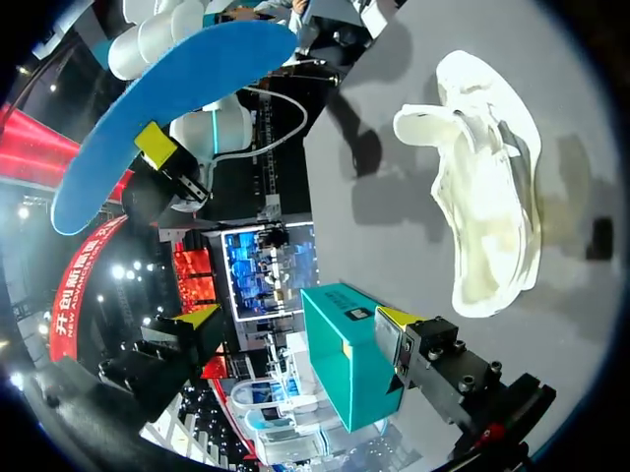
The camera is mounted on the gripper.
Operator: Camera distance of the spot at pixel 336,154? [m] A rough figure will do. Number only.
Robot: 0.61
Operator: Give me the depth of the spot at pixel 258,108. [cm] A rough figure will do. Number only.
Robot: 228
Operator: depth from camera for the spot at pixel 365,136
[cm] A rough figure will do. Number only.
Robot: 44
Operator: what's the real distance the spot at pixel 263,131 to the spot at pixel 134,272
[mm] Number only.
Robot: 4517
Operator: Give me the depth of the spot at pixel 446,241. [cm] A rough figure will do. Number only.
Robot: 27
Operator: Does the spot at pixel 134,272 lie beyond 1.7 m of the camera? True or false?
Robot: true
